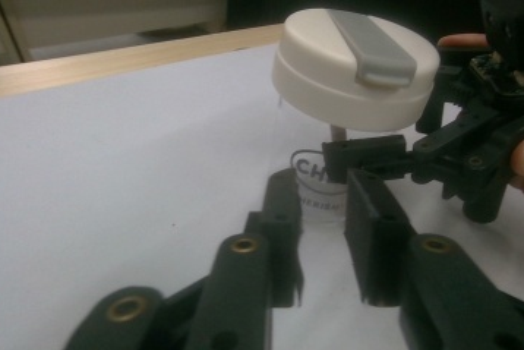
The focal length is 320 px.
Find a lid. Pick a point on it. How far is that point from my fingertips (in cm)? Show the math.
Where the fingertips would meet: pixel (318, 197), depth ≈ 11.4 cm
Lid: pixel (354, 66), depth ≈ 13.0 cm
Ahead = object depth - fingertip depth = 13.0 - 11.4 = 1.6 cm
Right of the fingertips ≈ 1.6 cm
Down from the fingertips ≈ -5.2 cm
Straight-line distance = √(ahead² + right² + down²) = √(1.6² + 1.6² + (-5.2)²) = 5.7 cm
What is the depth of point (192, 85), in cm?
31.6
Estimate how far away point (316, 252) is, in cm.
19.7
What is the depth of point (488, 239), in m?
0.231
